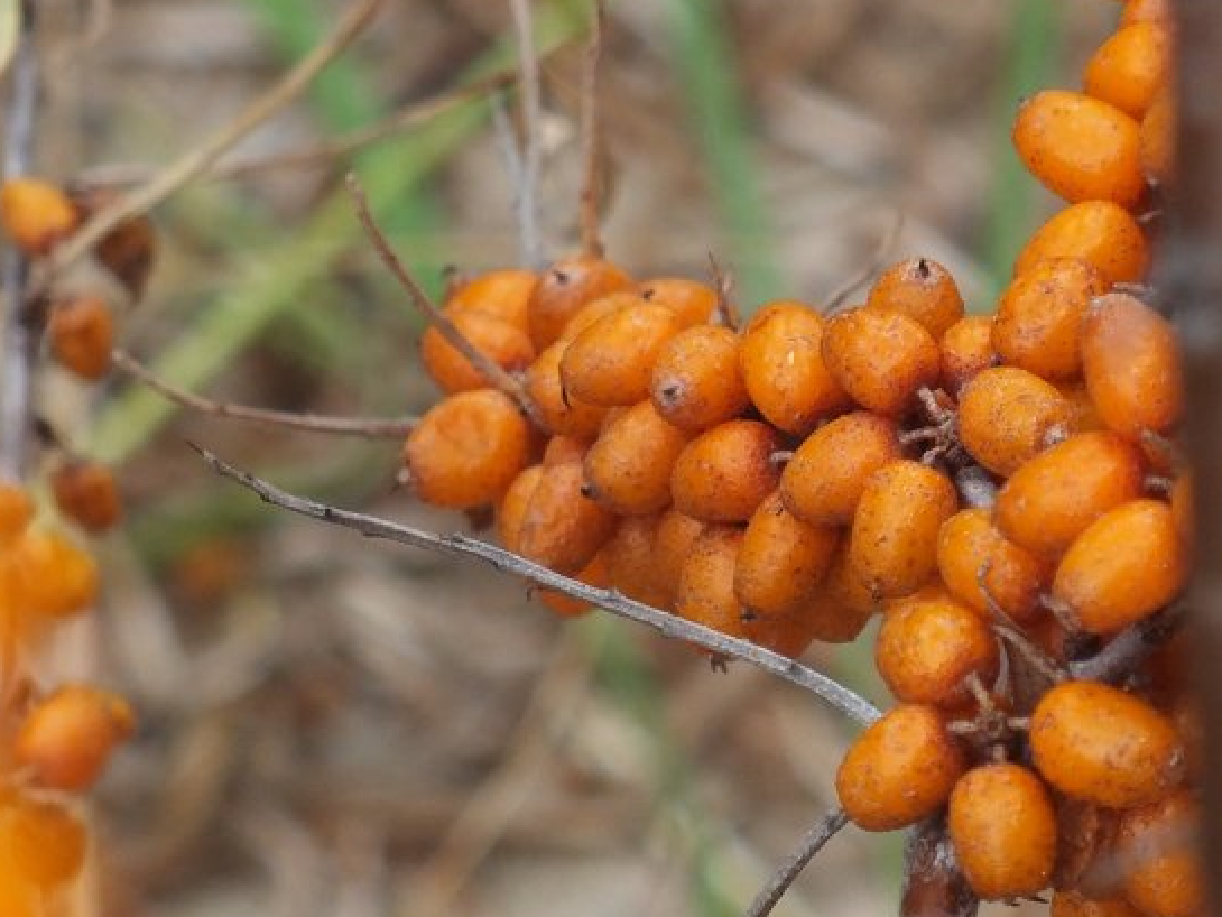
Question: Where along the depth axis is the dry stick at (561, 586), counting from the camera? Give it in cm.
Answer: 22.6

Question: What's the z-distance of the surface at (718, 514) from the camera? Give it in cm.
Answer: 23.4

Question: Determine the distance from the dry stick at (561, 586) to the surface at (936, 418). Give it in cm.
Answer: 2.5

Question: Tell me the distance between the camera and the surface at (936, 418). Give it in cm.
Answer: 22.7

